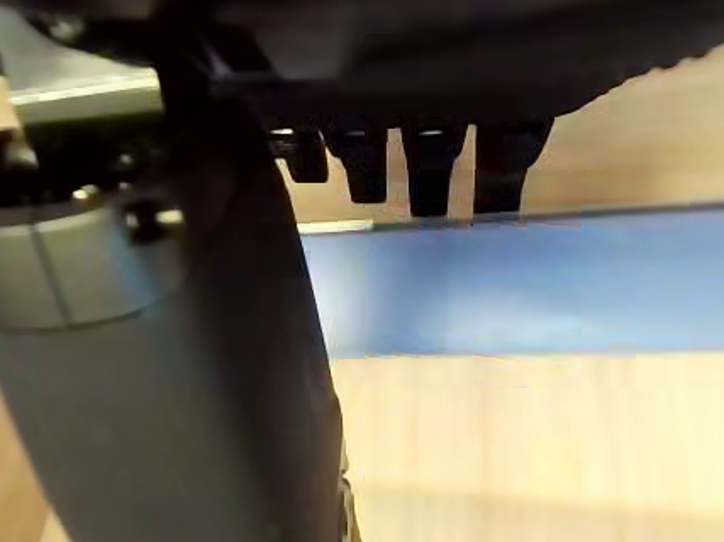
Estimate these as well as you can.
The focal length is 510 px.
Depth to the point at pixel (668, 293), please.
It's roughly 3.8 inches from the lens.
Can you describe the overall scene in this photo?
A blurry close-up shows dark mechanical parts, with a thick grey and black cylinder-like piece on the left and several black finger-like prongs pointing down from a dark mass at the top. Behind them, a blue strip runs across a pale, wood-like surface.
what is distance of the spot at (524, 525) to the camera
About 9.9 inches.
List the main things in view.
Grey and black mechanical part, black prongs, blue strip, pale wood-like surface
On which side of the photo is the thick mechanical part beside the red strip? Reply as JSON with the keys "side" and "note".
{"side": "left", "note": "The strip is blue, not red."}
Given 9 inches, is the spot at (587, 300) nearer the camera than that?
yes
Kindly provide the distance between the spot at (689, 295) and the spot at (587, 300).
Somewhere around 0.7 inches.
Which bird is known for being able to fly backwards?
The hummingbird
